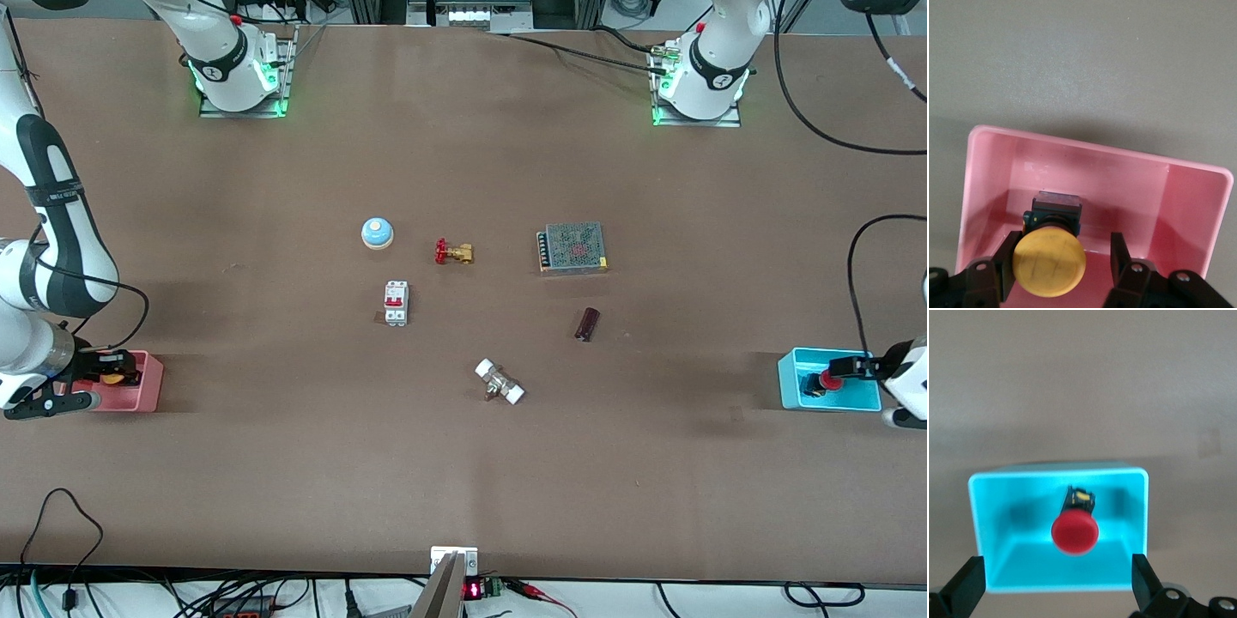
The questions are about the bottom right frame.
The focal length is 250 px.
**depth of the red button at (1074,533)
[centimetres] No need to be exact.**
20 cm.

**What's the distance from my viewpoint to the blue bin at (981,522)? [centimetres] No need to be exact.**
21 cm.

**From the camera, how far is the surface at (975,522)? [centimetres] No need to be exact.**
21 cm.

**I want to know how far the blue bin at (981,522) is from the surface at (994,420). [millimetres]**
106 mm.

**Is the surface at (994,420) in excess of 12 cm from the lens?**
Yes.

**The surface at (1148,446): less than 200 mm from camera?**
No.

